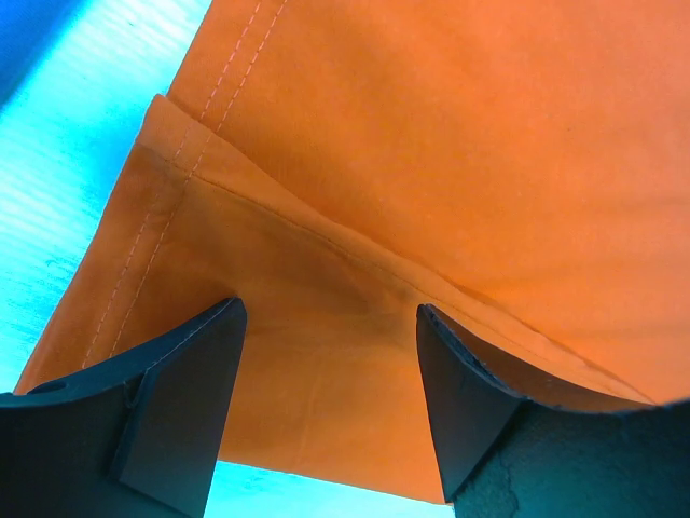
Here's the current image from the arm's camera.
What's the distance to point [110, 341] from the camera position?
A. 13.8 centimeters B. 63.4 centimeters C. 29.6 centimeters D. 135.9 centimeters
A
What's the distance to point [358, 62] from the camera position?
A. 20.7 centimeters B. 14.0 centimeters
B
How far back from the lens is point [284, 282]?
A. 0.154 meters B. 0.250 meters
A
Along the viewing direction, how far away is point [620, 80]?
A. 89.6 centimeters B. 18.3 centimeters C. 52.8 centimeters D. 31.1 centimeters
B
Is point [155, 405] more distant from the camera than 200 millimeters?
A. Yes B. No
B
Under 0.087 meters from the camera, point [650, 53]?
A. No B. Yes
A
